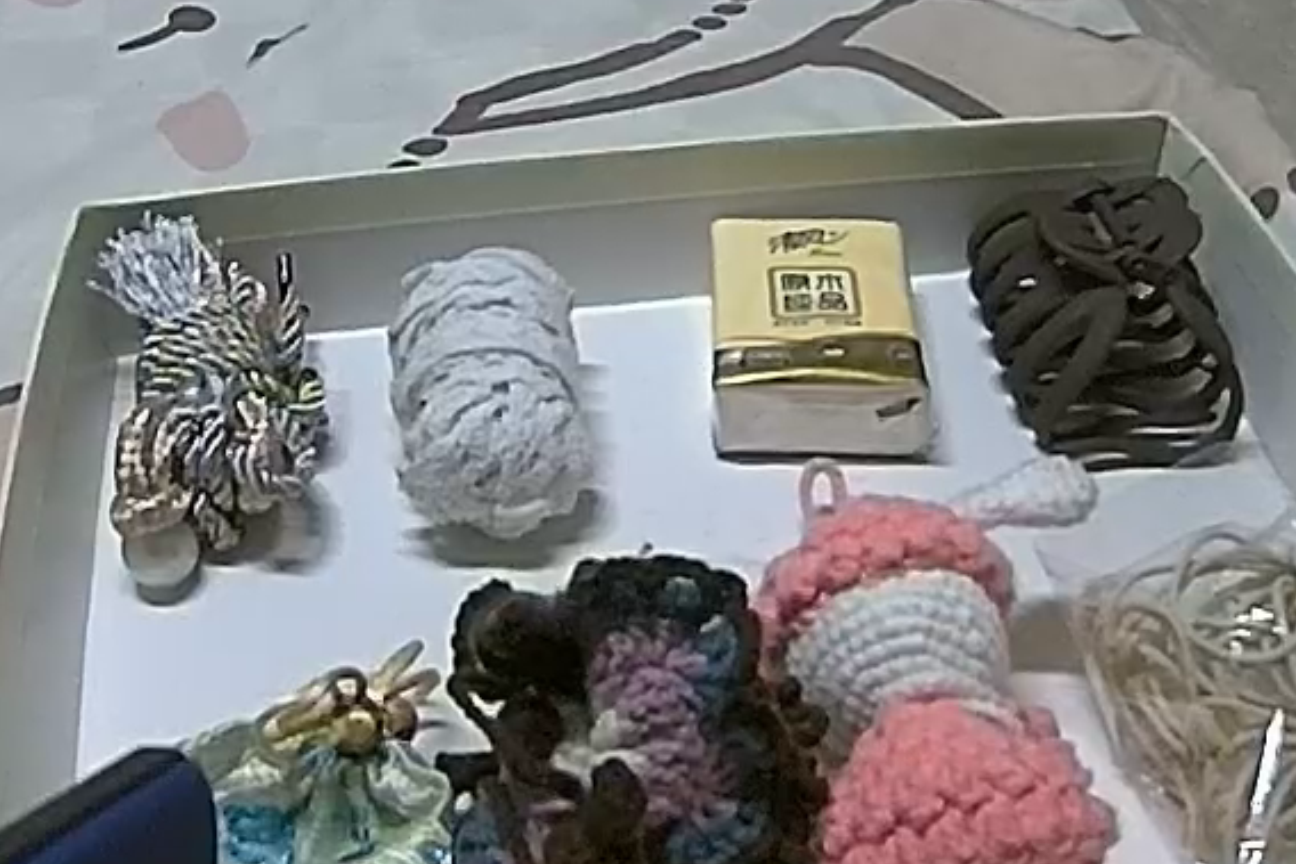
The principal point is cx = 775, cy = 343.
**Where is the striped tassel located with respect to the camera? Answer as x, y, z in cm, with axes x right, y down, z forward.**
(-13.7, 1.3, 39.7)

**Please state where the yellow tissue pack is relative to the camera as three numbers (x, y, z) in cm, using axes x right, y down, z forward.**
(0.9, -0.3, 43.5)

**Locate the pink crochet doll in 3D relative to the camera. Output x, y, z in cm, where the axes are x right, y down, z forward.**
(2.6, 7.5, 29.6)

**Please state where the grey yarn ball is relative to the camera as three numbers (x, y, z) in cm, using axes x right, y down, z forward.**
(-6.6, 1.0, 39.4)

